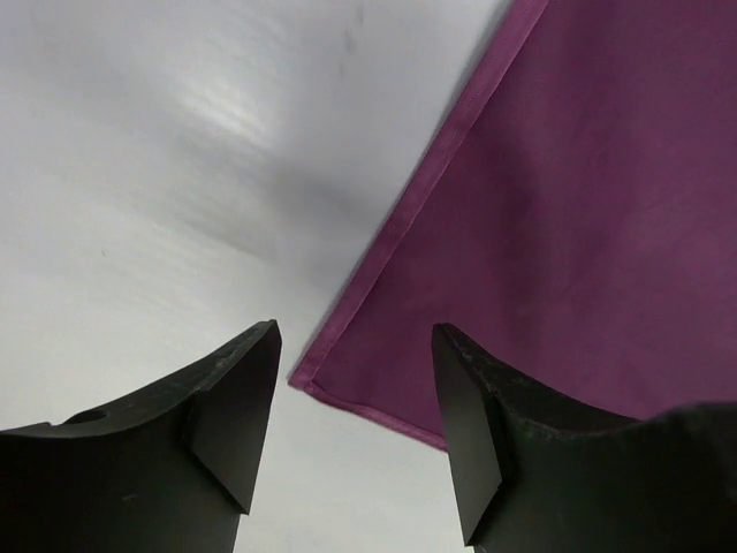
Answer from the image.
Of the point at (305, 68) and the point at (131, 340), the lower depth value goes to the point at (305, 68).
Looking at the point at (439, 469) and the point at (226, 354), the one further back is the point at (439, 469).
The point at (623, 247) lies at roughly 7 inches from the camera.
